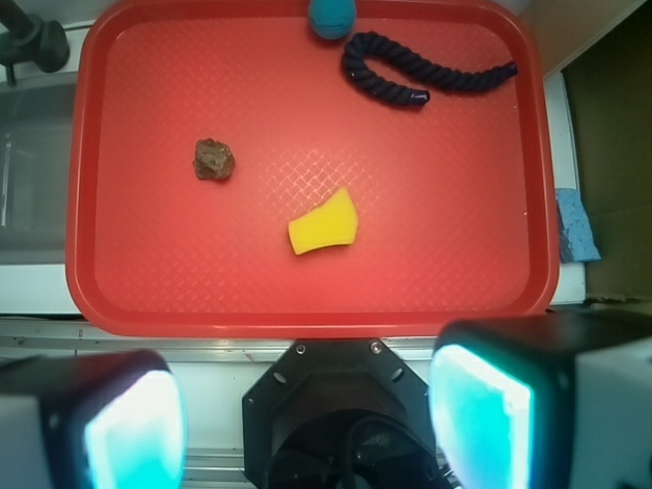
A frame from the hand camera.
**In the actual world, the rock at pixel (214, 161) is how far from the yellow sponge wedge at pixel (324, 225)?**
10.0 cm

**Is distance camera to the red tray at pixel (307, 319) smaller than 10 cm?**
No

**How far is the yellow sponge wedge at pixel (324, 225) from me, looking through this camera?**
27.0 cm

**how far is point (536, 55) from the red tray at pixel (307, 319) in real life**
31.9 cm

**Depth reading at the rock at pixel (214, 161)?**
26.5 cm

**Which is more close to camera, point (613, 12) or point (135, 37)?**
Point (613, 12)

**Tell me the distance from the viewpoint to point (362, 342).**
26.8 cm

